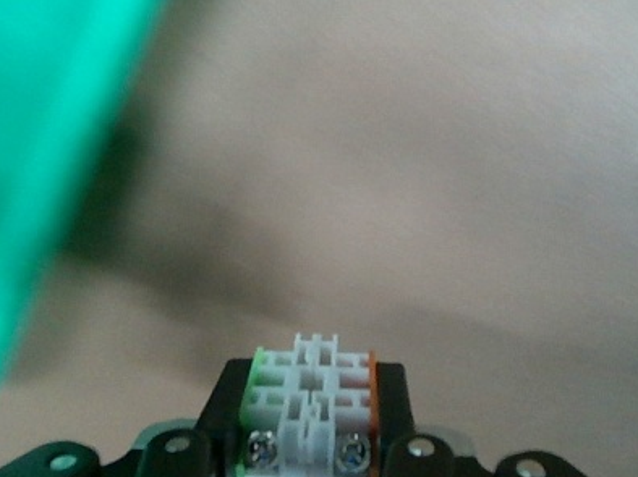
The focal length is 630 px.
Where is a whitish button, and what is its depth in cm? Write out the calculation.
Location: (311, 413)
Edges: (242, 450), (373, 452)
Size in pixels = sqrt((373 - 242)**2 + (452 - 450)**2) = 131 px
Physical size ~ 2.8 cm
Distance from the camera = focal length * physical size / size in pixels = 630 * 2.8 / 131 = 13.5 cm
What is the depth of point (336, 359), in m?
0.151
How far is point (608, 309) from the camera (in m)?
0.219
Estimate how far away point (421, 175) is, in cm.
20.0
